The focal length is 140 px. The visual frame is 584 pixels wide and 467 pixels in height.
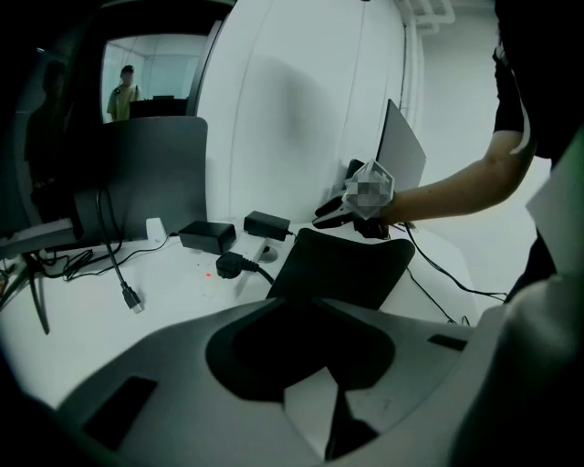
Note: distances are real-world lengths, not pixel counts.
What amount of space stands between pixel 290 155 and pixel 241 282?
0.41 meters

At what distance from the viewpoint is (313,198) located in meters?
0.56

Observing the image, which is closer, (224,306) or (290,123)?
(224,306)

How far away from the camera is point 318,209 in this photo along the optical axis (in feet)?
1.19

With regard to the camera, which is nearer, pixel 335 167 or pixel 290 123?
pixel 290 123

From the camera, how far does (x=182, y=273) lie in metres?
0.19

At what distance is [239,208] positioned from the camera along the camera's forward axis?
417 mm

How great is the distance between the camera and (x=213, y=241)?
7.52 inches

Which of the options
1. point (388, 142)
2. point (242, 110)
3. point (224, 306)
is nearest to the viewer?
point (224, 306)

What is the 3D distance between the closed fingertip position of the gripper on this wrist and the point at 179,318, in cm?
16.4

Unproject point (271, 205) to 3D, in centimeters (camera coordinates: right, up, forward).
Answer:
(-7.9, 9.2, 47.1)

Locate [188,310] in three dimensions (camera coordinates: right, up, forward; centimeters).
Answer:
(-13.9, -10.4, 14.1)

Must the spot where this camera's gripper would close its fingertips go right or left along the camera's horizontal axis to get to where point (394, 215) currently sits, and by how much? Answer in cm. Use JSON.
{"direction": "right", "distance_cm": 18.9}

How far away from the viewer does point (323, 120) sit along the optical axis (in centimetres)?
42.1

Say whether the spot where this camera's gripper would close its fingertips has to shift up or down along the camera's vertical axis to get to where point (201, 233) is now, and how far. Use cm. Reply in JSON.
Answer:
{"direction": "up", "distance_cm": 5.2}

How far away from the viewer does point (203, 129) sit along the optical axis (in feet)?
0.64

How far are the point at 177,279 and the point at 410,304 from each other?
1.424 ft

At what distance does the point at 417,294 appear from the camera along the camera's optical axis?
0.24 m

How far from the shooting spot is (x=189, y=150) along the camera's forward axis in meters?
0.20

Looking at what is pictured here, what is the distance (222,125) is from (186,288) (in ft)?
1.18

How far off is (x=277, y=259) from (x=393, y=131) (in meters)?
0.53

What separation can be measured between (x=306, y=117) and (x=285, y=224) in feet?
1.28

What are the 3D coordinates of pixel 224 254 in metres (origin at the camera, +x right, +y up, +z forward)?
(-0.098, -0.032, 0.182)

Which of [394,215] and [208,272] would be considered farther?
[394,215]

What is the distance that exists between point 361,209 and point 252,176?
320 millimetres

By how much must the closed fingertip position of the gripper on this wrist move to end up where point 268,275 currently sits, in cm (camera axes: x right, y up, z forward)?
(-4.1, -0.4, 6.3)

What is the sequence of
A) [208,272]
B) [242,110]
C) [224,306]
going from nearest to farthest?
[224,306] < [208,272] < [242,110]
